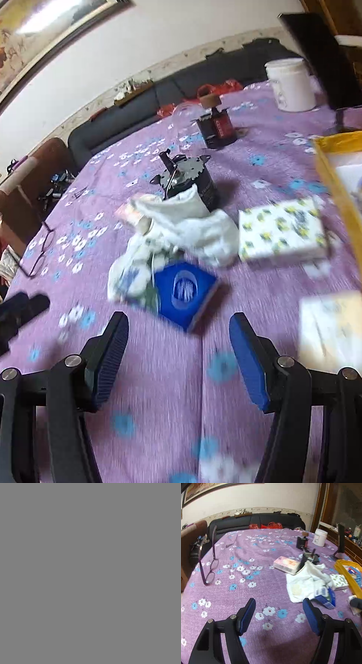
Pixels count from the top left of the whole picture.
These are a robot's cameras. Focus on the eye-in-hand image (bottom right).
Not the pixel distance, the real one: how far is the spot at pixel (282, 607) from the blue tissue pack @ (325, 600)?
about 10.1 cm
Guess how far the purple flowered tablecloth @ (238, 594) is from the lens.
about 19.8 cm
depth check: the blue tissue pack @ (325, 600) vs the spot at pixel (335, 549), which is farther
the spot at pixel (335, 549)
